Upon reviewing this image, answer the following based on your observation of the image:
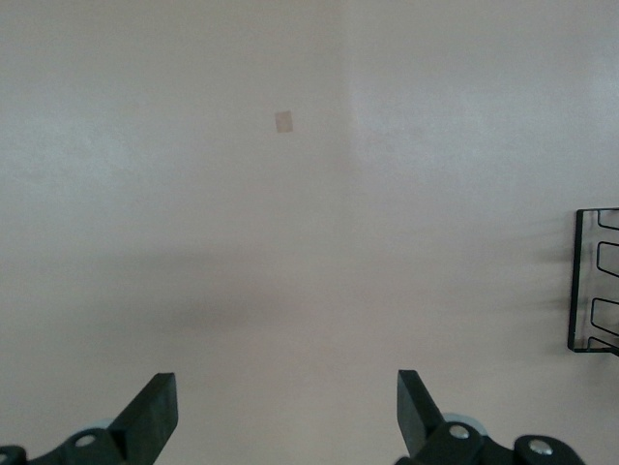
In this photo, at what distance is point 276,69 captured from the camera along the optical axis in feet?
1.778

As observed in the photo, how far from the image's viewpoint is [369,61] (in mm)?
540

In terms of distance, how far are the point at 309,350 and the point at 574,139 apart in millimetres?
513

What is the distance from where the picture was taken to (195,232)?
57.4 cm

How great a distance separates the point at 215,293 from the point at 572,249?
55.8cm

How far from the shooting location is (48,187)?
56.6 centimetres

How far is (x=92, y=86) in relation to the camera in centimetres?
54.6

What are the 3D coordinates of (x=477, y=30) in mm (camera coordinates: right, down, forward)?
(237, -296, 534)

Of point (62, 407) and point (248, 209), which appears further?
point (62, 407)

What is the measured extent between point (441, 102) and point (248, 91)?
0.931ft

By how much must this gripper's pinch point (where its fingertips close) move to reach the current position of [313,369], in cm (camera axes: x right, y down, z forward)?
(1.2, 15.1, 43.7)

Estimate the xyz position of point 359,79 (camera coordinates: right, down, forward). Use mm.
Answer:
(68, -228, 543)

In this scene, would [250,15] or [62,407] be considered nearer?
[250,15]

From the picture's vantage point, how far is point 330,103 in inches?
21.58

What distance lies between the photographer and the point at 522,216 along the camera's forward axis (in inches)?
22.37

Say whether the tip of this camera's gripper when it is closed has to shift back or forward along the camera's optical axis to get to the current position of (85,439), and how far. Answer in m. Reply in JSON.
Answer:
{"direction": "back", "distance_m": 0.061}

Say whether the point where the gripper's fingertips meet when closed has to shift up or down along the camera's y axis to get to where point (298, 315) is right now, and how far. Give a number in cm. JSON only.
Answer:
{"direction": "down", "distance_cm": 6.1}

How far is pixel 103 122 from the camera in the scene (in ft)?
1.815

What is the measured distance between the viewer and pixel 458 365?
0.600 metres

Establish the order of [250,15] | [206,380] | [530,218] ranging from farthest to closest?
[206,380], [530,218], [250,15]

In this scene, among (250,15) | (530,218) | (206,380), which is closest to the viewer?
(250,15)

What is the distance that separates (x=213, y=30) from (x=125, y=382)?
56.2cm

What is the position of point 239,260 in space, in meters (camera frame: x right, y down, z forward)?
(-0.113, 0.036, 0.579)

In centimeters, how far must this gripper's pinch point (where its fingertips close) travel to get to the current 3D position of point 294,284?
42.0

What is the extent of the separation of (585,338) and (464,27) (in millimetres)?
513

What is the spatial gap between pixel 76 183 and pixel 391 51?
19.99 inches
